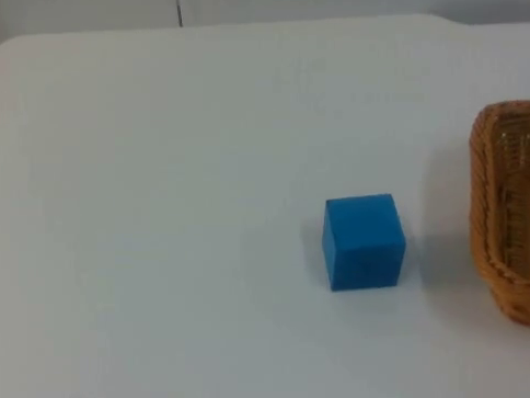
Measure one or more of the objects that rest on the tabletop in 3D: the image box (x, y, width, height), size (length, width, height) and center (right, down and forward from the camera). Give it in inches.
blue cube: [322, 194, 83, 97]; [2.1, 2.0, 1.9]; [2.7, 1.4, 19.9] in

